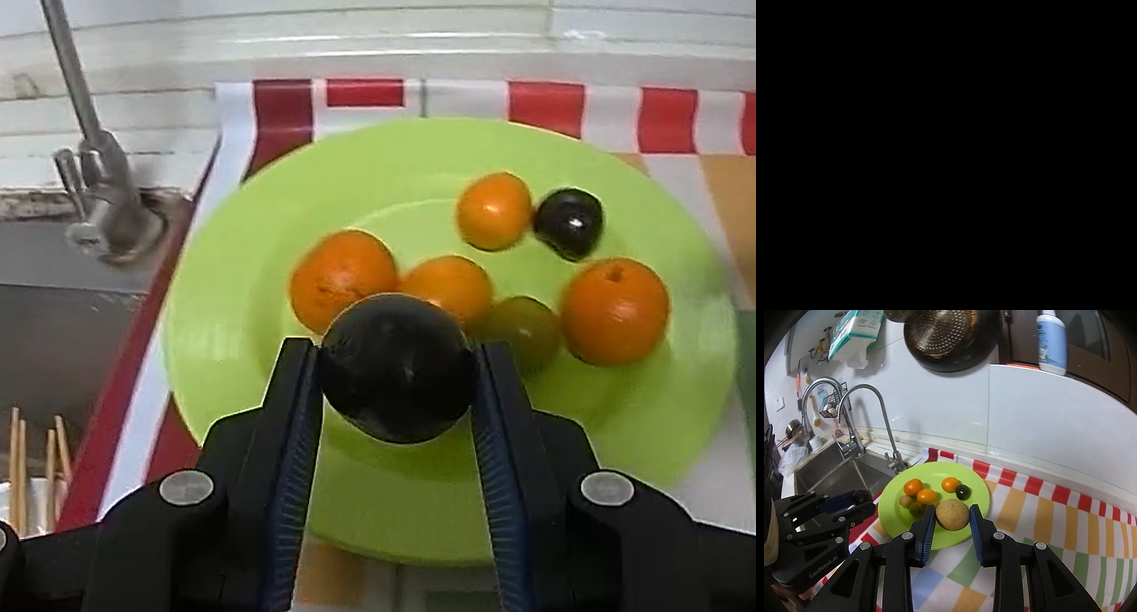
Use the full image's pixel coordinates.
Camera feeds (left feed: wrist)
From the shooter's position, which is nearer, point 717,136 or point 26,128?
point 717,136

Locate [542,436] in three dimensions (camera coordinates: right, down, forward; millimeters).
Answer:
(23, 20, 98)

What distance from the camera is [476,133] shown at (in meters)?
0.33

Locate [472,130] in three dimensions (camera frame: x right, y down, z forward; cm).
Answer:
(4.7, -8.5, 32.8)

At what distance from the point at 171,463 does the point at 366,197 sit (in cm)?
14.7

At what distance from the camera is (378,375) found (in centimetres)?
11.5

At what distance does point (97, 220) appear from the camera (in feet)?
0.97

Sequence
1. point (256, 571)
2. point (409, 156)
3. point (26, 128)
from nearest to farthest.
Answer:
point (256, 571) < point (409, 156) < point (26, 128)

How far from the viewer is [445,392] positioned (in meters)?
0.12

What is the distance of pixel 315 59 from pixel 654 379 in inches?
9.13

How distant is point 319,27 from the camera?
1.134ft

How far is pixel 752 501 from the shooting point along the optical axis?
213 millimetres

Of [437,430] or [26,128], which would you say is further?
[26,128]

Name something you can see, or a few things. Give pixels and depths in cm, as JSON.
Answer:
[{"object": "dark round fruit", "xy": [398, 368], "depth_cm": 11.5}]

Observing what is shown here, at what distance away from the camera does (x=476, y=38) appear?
34.1 centimetres

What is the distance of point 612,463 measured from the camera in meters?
0.22

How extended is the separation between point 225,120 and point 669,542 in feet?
1.11
